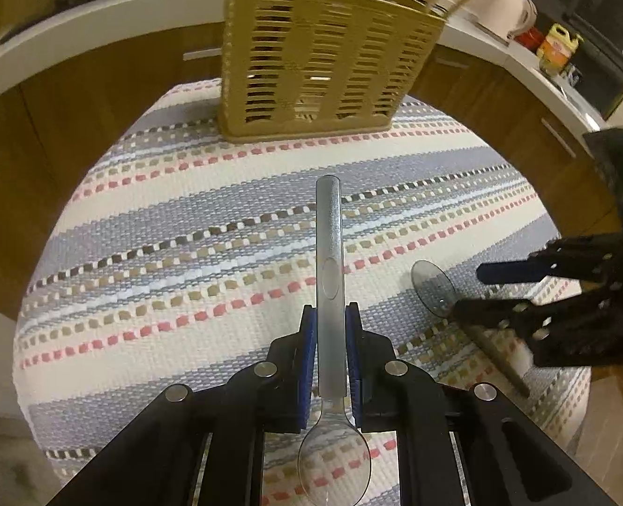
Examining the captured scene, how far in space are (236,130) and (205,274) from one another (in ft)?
0.43

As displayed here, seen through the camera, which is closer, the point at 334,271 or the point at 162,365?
the point at 334,271

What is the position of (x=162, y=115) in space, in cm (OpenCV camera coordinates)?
(-15.3, -13.6, 24.0)

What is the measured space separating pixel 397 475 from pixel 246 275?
6.77 inches

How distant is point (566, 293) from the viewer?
253mm

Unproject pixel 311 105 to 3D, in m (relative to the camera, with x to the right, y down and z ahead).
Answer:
(-0.001, -0.129, 0.230)

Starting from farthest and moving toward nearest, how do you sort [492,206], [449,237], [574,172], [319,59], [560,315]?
1. [574,172]
2. [492,206]
3. [449,237]
4. [319,59]
5. [560,315]

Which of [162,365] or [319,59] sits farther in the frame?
[319,59]

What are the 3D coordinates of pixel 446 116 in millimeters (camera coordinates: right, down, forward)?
(189, -193, 344)

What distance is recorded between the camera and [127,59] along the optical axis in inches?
9.27

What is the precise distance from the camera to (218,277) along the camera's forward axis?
0.608 ft

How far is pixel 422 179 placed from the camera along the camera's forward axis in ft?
0.89

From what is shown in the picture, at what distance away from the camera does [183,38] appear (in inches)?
9.86

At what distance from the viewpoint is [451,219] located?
0.25 meters

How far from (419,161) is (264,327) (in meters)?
0.23

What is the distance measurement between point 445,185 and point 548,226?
7.44 inches

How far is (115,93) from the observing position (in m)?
0.27

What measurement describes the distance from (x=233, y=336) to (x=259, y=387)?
103mm

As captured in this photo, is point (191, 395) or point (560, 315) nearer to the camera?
point (191, 395)

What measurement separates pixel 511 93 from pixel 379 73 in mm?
711

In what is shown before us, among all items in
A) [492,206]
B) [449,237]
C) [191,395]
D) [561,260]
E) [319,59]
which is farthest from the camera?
[492,206]

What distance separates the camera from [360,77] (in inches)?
8.36

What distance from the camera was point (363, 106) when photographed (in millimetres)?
250
